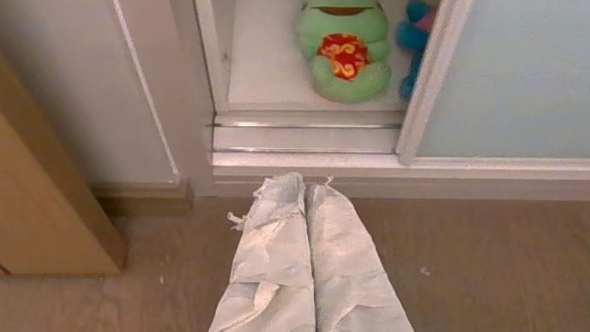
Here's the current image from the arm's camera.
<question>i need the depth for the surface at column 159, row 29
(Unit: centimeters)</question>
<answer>~52.2cm</answer>
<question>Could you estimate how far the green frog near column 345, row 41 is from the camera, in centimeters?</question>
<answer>~77.1cm</answer>
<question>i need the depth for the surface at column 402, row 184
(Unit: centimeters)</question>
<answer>~80.6cm</answer>
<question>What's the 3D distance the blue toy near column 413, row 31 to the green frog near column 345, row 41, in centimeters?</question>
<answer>~10.6cm</answer>
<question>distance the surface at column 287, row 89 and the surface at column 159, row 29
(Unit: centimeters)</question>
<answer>~32.0cm</answer>
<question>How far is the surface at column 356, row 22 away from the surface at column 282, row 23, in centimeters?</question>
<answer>~14.3cm</answer>
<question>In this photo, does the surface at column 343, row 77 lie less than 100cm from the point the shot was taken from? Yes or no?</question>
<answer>Yes</answer>
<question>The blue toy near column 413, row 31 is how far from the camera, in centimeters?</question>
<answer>~80.8cm</answer>
